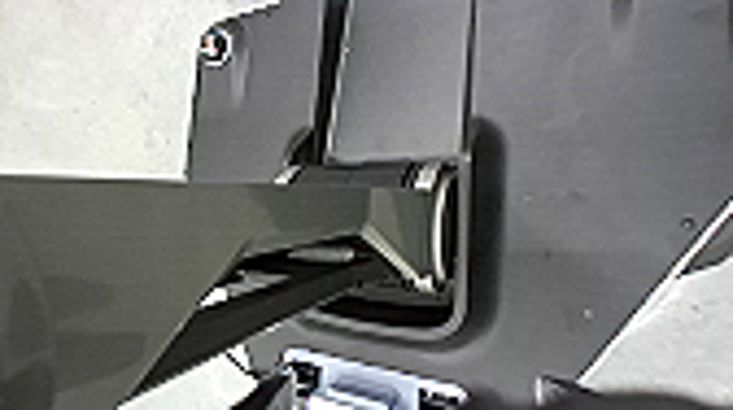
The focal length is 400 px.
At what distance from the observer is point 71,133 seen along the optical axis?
111.6cm

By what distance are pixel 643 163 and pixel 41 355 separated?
41.3cm

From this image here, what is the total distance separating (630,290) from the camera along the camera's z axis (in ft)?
1.11

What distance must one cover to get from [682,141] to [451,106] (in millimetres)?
219

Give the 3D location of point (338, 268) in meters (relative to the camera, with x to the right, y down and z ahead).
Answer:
(-0.018, 0.042, 0.261)

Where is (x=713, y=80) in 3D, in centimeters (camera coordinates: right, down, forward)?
(29.1, -10.5, 32.9)

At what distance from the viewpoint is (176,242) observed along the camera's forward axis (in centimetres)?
12.9

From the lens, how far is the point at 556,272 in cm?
35.9

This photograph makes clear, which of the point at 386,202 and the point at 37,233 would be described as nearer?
the point at 37,233

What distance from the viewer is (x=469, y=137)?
0.40 metres

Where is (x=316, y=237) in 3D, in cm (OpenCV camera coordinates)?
(-2.6, 1.7, 21.1)

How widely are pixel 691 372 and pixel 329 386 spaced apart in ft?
1.62

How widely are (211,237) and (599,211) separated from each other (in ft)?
1.11

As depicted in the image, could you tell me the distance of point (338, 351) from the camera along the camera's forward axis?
45.7 centimetres

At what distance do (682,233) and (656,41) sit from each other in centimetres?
17.0

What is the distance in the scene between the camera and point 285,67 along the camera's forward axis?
53.9 centimetres

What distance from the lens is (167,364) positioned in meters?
0.14

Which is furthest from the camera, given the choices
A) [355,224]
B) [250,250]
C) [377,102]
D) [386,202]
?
[377,102]

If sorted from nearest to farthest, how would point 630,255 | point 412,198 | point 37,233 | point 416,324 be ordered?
1. point 37,233
2. point 412,198
3. point 630,255
4. point 416,324

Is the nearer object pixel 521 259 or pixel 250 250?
pixel 250 250

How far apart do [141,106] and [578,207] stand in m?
0.95

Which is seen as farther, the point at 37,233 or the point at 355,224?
the point at 355,224

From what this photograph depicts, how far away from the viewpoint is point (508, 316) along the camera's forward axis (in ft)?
1.21
